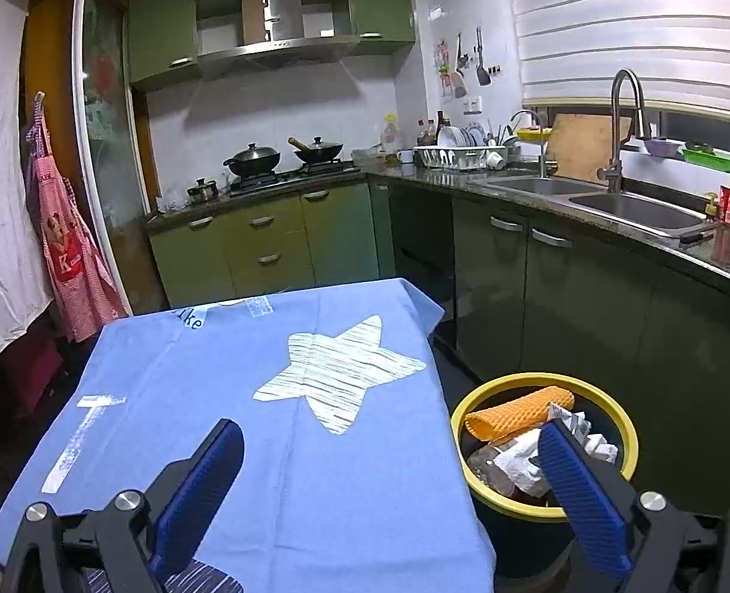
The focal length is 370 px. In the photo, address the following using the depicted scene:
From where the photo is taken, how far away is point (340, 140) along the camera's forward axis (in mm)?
2397

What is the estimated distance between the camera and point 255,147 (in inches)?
79.43

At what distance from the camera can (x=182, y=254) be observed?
183.9 cm

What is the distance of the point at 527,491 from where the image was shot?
0.324 m

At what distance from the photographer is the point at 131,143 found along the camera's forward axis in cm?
167.7

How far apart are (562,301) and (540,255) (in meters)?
0.134

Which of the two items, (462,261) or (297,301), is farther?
(462,261)

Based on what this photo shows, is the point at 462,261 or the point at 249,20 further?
the point at 249,20

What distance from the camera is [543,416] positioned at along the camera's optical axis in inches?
15.21

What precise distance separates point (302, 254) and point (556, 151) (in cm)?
141.0

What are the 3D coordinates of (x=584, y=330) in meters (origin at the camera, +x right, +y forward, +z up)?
(0.537, 0.795, -0.077)

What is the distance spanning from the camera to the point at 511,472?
0.332 meters

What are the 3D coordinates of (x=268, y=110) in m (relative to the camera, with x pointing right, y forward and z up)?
(-0.646, 2.169, 1.224)

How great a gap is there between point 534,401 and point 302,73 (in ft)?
8.076

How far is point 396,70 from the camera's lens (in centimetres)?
228.0

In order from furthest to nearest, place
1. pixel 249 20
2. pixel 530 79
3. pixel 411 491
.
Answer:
pixel 249 20, pixel 530 79, pixel 411 491

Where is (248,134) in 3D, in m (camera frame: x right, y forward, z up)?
(-0.768, 2.183, 1.060)

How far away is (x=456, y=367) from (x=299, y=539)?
139.4 centimetres

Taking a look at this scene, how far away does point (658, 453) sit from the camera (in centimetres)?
59.3

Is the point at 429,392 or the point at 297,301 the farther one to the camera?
the point at 297,301

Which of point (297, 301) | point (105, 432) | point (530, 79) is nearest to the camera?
point (105, 432)

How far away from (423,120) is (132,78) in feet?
5.805

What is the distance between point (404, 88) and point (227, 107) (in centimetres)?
117.3
